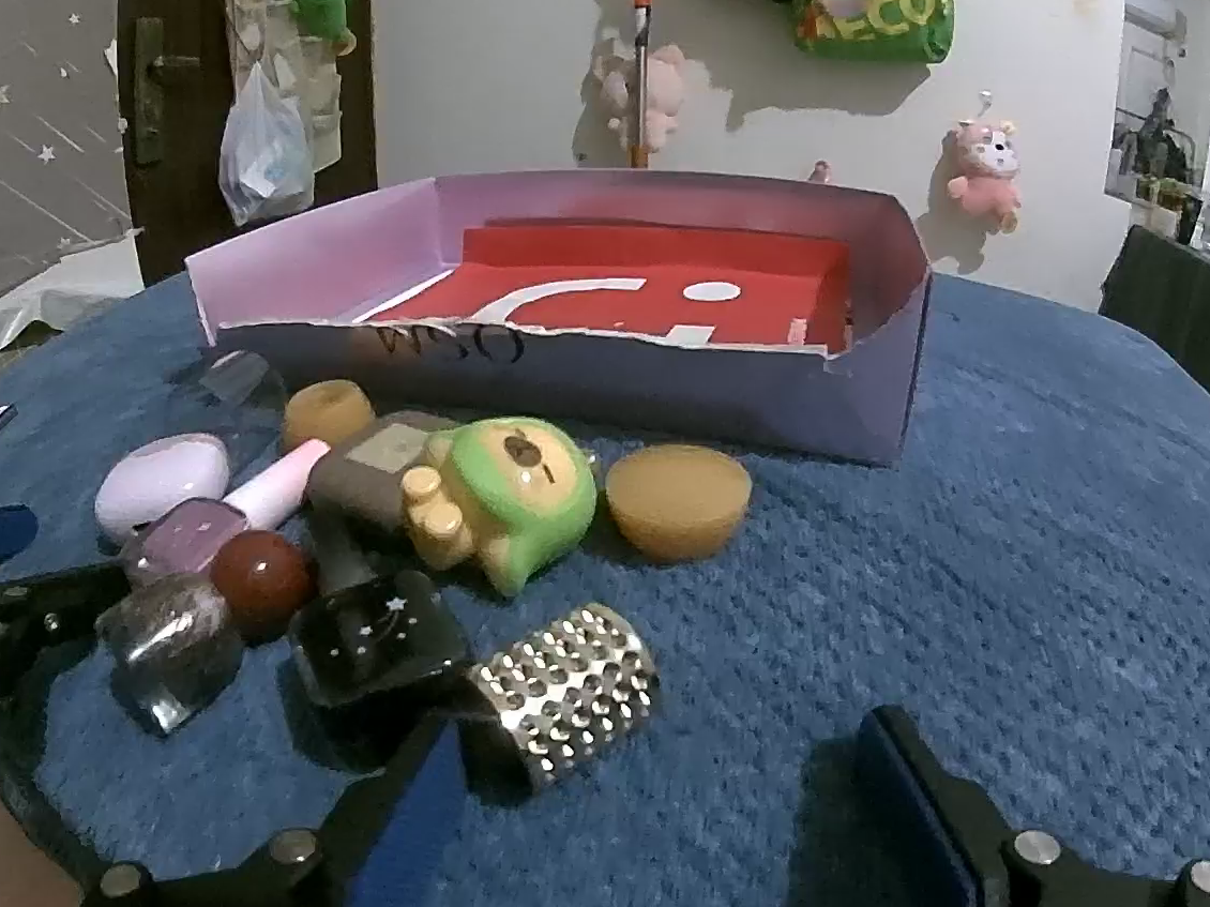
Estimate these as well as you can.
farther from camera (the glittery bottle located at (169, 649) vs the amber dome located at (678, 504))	the amber dome
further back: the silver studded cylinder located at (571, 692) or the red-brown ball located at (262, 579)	the red-brown ball
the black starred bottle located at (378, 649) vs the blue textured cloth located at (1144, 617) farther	the blue textured cloth
